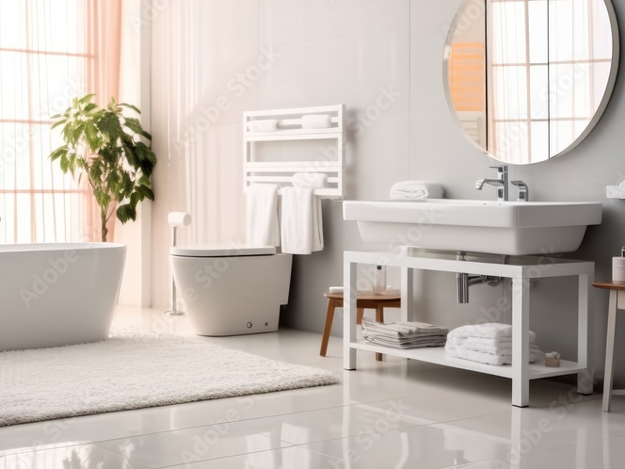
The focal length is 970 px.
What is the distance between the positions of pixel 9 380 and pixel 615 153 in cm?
290

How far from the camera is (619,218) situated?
4298 millimetres

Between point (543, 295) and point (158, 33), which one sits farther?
point (158, 33)

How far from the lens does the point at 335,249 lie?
5883 mm

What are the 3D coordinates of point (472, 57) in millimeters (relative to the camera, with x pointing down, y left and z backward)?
(-891, -810, -4917)

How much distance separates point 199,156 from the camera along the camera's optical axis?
22.6 ft

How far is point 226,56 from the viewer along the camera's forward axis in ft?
21.7

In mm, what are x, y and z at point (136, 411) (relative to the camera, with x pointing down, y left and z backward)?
(716, 712, -3897)

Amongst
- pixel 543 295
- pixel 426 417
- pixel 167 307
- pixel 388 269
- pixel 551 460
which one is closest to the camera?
pixel 551 460

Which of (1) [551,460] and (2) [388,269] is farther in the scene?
(2) [388,269]

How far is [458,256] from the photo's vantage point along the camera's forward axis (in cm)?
452

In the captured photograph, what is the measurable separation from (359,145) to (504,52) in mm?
1161

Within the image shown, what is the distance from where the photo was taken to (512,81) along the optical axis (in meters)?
4.73

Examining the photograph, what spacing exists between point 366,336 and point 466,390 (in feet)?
1.97

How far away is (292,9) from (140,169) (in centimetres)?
185

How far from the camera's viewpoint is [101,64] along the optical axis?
741cm

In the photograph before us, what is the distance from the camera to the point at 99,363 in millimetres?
4831

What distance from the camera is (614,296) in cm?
395

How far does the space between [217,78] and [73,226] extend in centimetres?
166

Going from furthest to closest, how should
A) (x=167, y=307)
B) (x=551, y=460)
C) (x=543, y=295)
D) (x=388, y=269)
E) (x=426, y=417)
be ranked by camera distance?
(x=167, y=307) > (x=388, y=269) > (x=543, y=295) > (x=426, y=417) > (x=551, y=460)

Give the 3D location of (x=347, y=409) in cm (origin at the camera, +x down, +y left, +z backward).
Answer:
(72, -14, -396)

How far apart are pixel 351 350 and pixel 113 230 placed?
3.26 metres
